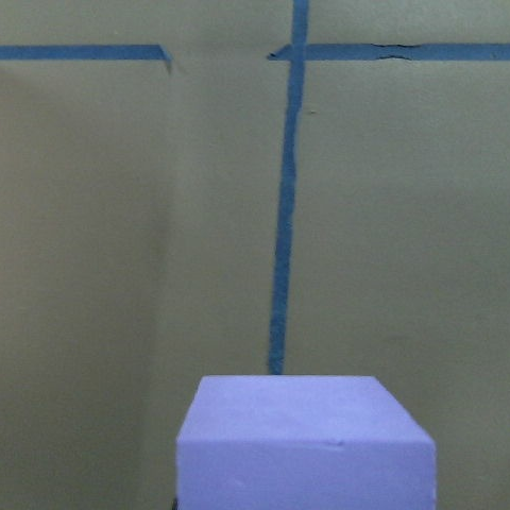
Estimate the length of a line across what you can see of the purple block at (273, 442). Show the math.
Real size ~ 5.2 cm
Endpoints: (176, 442), (434, 442)
Apparent size = 434 - 176 = 258 px
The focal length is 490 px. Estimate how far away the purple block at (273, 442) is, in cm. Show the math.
Depth = focal length * real size / apparent size = 490 * 5.2 / 258 = 9.9 cm
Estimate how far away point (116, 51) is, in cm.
32.7
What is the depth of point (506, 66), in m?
0.285
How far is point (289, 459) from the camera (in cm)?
9.8
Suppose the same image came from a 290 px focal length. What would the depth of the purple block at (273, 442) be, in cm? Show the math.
Depth = focal length * real size / apparent size = 290 * 5.2 / 258 = 5.8 cm
